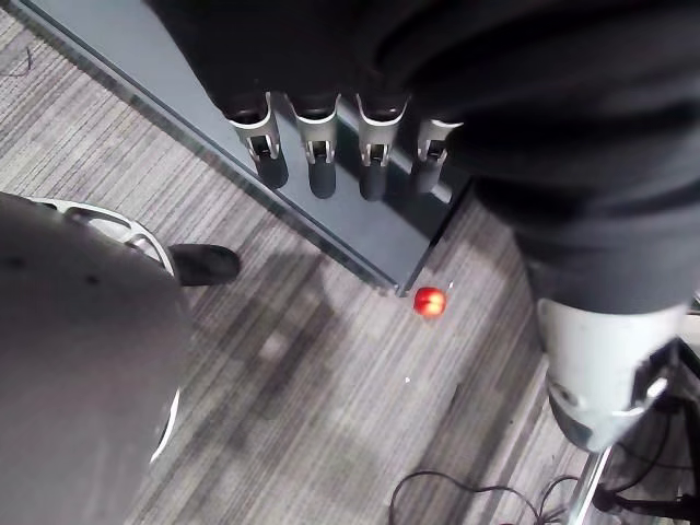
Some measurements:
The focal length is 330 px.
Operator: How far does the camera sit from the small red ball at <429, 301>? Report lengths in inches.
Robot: 24.7 in.
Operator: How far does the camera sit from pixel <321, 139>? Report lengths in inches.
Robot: 5.4 in.
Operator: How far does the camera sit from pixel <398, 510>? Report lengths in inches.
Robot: 25.1 in.
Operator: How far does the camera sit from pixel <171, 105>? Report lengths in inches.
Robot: 15.8 in.
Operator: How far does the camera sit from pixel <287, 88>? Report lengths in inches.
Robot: 3.3 in.
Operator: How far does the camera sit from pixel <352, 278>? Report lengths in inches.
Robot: 24.7 in.
